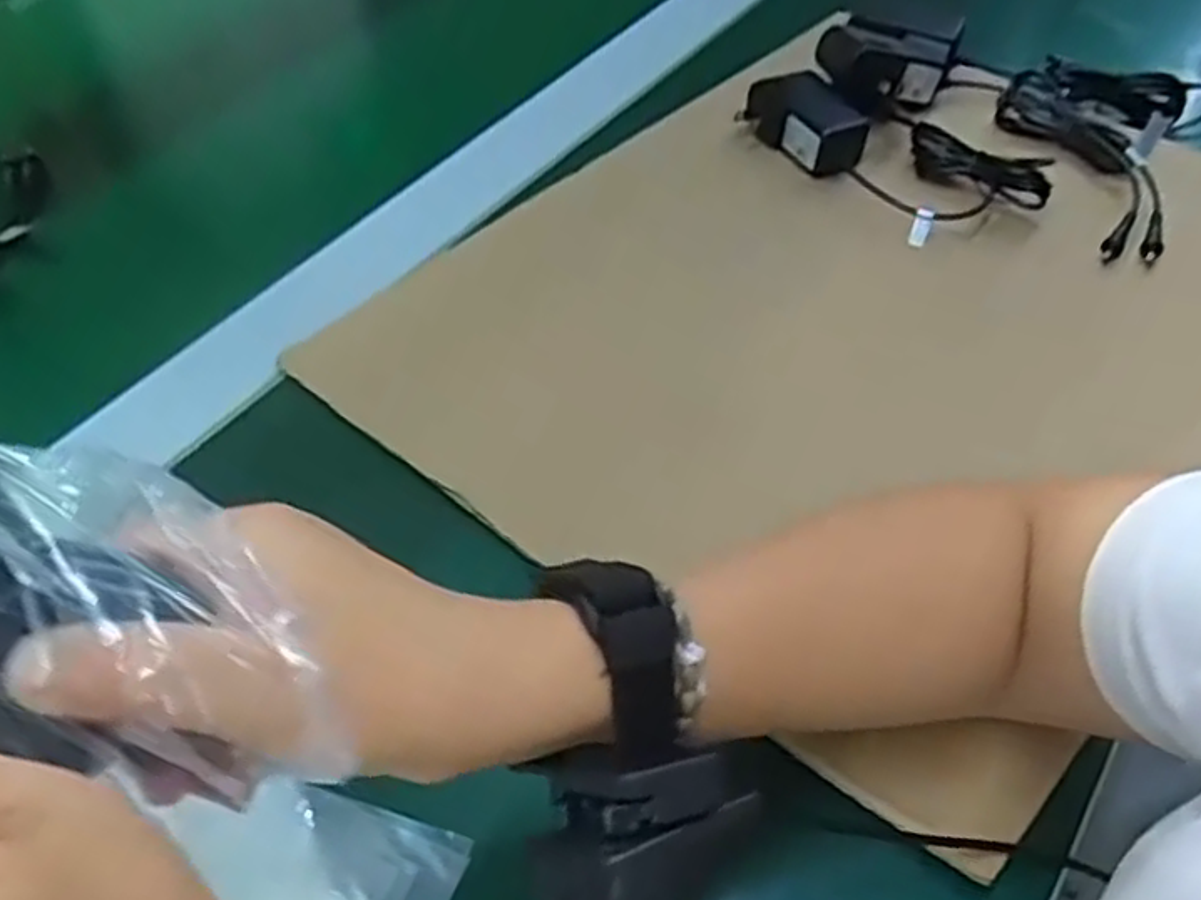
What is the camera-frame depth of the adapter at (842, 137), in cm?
59.3
